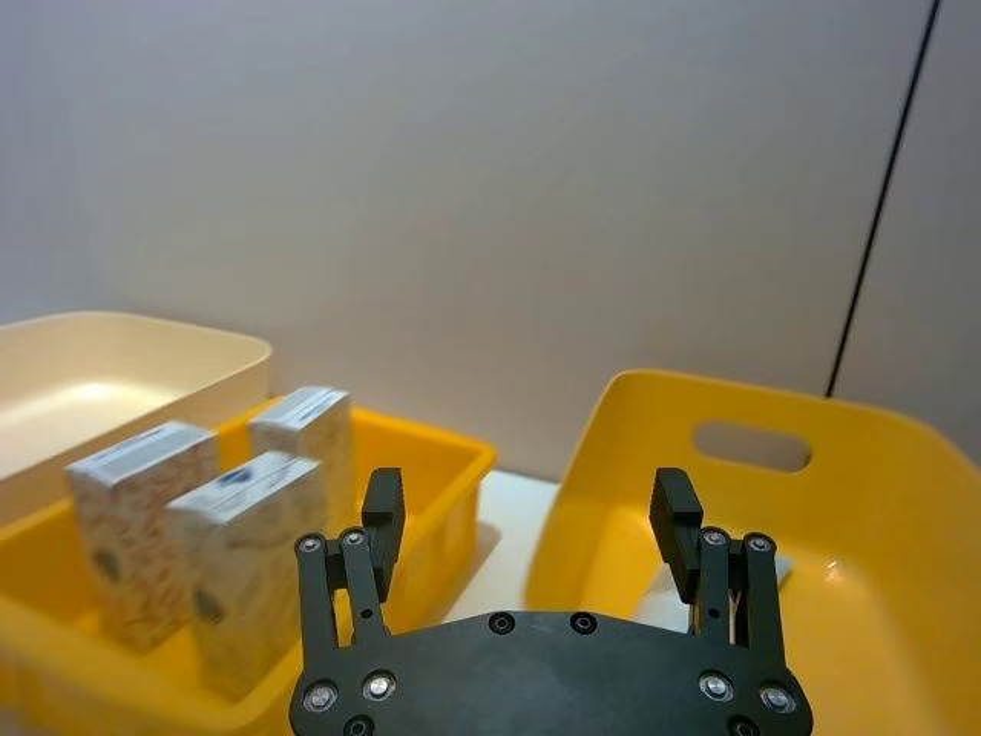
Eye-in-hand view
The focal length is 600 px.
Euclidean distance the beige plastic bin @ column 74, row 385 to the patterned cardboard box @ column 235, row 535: 45 centimeters.
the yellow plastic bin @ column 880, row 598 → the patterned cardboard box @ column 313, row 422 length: 37 centimeters.
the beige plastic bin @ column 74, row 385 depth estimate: 58 centimeters.
